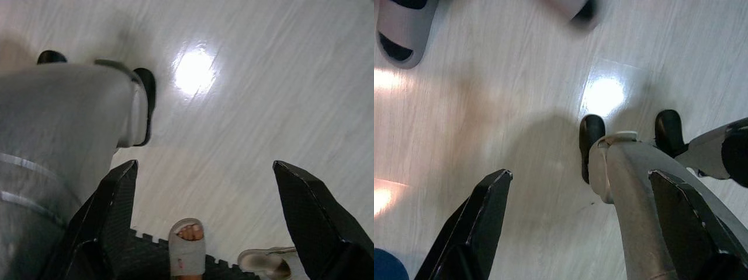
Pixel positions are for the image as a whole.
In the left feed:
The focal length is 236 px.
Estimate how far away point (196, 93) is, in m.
0.554
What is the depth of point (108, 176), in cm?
8.9
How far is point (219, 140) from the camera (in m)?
0.593
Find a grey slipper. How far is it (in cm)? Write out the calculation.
Location: (187, 248)
Opposite edges: (169, 249), (204, 246)
Apparent size = sqrt((204 - 169)^2 + (249 - 246)^2) = 35 px
Actual size: about 10.3 cm
Distance = focal length * actual size / apparent size = 236 * 10.3 / 35 = 69.5 cm
